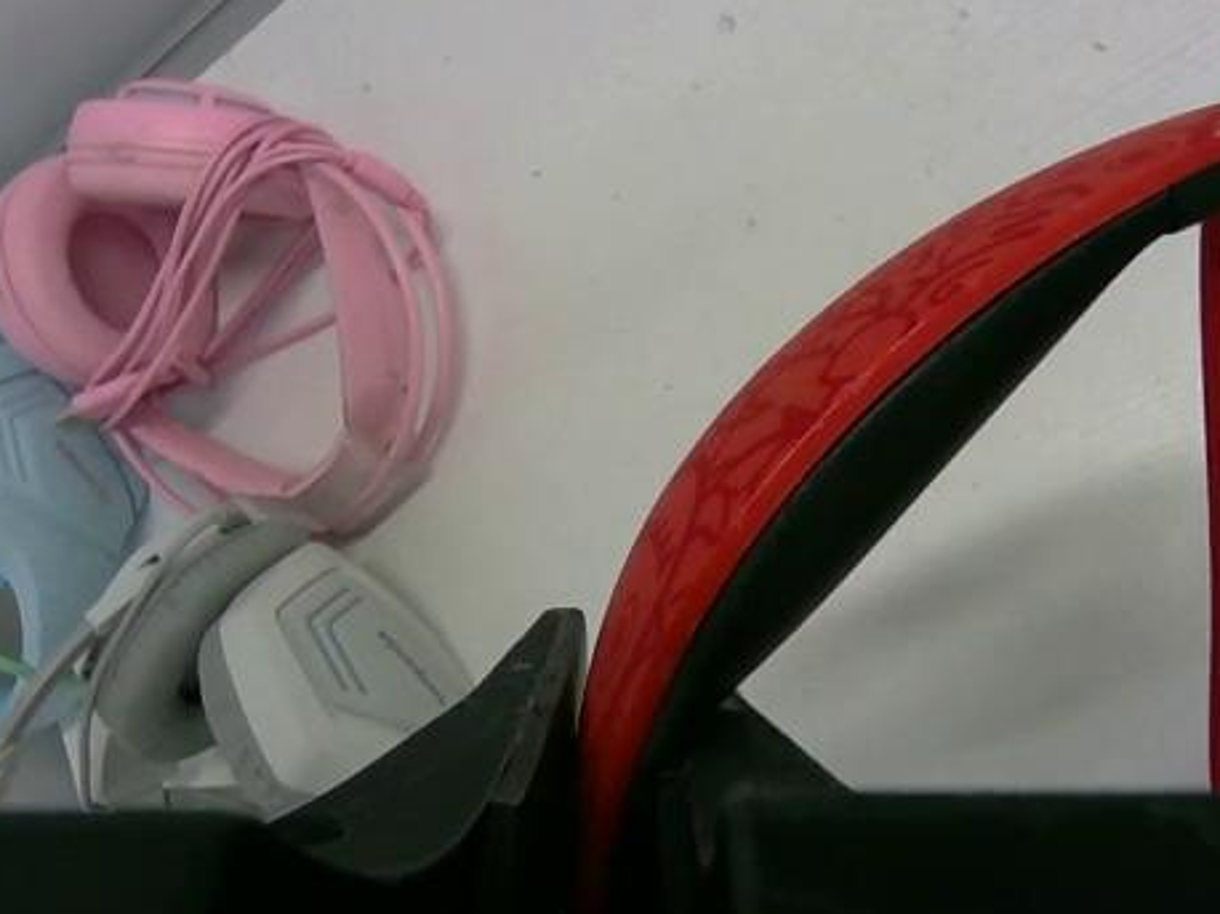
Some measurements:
Q1. Suppose the picture is shown in a mirror. Does the pink headphones then appear on the left?
A1. no

Q2. If the image were rotated a full 360 degrees, which side would the pink headphones be on, right or left?
A2. left

